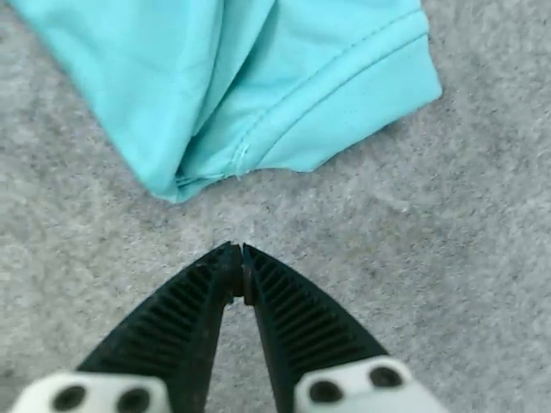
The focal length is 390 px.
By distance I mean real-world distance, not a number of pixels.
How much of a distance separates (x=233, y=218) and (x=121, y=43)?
2.90 inches

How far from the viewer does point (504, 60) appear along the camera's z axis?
15.2cm

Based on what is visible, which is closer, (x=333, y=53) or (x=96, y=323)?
(x=333, y=53)

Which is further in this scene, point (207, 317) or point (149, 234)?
point (149, 234)

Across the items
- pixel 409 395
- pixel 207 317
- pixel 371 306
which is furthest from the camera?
pixel 371 306

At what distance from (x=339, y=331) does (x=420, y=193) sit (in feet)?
0.310

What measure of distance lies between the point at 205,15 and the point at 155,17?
0.016 m

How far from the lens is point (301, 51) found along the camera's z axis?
127 mm

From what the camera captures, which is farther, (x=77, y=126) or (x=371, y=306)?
(x=371, y=306)

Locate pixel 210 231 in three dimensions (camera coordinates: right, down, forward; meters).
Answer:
(-0.024, 0.012, 0.158)

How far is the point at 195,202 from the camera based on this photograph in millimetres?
153

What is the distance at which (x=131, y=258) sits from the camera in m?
0.156

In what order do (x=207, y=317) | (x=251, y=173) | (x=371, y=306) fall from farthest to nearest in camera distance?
(x=371, y=306), (x=251, y=173), (x=207, y=317)

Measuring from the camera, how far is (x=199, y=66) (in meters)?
0.125

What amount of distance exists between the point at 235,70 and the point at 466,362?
0.610 feet

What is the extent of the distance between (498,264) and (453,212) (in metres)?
0.040

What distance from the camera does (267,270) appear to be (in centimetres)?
11.8

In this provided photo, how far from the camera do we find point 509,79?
0.155 metres

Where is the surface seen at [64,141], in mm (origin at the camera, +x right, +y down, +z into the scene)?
(-73, -21, 139)

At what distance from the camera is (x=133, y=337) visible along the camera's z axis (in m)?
0.089

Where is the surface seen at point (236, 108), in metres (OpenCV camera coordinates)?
(-0.012, -0.032, 0.133)

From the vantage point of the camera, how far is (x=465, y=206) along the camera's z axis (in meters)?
0.172

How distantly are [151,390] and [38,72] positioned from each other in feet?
0.366
